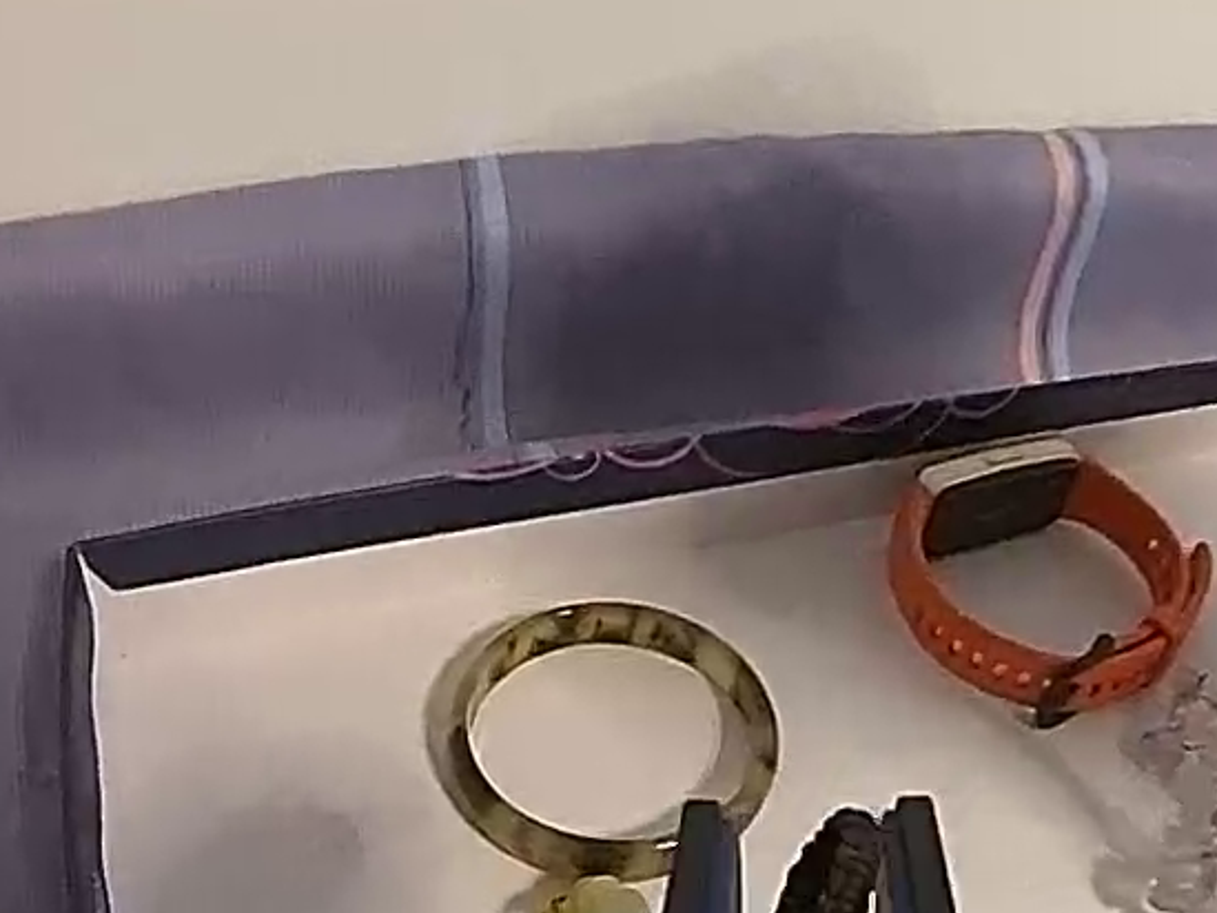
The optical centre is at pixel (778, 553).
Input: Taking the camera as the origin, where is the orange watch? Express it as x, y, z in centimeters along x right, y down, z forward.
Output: [4.3, -0.1, 29.8]
